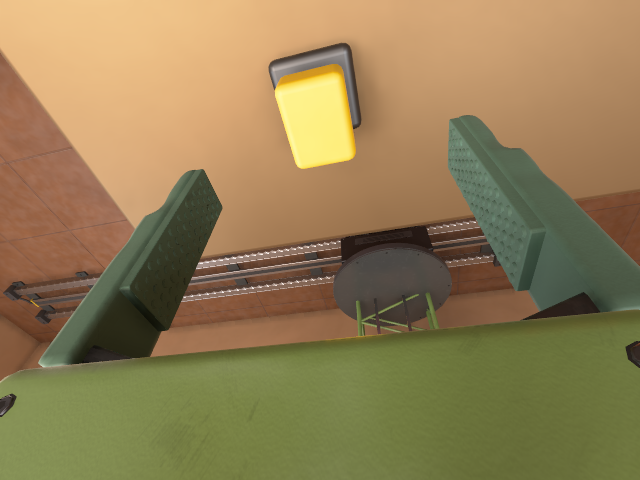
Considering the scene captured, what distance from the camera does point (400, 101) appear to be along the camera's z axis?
0.334m

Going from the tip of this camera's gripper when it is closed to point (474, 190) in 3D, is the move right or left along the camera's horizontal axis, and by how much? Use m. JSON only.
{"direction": "right", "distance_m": 0.050}

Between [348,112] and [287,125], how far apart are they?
5.5cm

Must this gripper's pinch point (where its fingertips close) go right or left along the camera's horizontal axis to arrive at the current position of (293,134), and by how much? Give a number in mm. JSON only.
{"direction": "left", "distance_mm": 26}

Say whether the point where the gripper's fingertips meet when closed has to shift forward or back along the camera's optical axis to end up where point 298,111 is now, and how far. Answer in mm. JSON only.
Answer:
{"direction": "forward", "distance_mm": 137}

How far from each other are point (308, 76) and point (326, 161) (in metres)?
0.075

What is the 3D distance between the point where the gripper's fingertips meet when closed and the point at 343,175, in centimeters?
25.4

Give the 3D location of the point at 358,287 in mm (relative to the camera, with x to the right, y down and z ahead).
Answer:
(161, 199, 1361)

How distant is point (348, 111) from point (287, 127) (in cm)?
5.5

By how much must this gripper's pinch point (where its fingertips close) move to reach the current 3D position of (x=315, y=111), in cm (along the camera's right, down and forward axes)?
(-0.6, -7.9, 13.6)

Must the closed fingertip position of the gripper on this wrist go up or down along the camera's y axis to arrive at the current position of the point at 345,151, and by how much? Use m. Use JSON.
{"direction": "up", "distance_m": 0.051}

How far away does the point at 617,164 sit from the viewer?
0.371 meters

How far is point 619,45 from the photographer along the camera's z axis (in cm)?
29.6

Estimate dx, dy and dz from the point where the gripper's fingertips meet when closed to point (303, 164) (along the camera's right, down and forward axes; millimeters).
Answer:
(-17, -41, 169)

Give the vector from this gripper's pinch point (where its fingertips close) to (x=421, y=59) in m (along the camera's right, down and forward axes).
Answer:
(0.095, -0.140, 0.166)

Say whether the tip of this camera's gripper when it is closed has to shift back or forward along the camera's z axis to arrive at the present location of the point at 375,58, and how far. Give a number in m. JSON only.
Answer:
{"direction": "forward", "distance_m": 0.166}

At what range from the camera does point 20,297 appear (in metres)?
1.831

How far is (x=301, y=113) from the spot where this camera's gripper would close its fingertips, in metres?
0.159

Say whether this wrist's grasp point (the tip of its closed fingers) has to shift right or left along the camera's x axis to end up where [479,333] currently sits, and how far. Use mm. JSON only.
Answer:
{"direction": "right", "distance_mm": 21}

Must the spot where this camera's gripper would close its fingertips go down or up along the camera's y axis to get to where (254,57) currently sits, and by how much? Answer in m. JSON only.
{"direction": "up", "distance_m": 0.143}
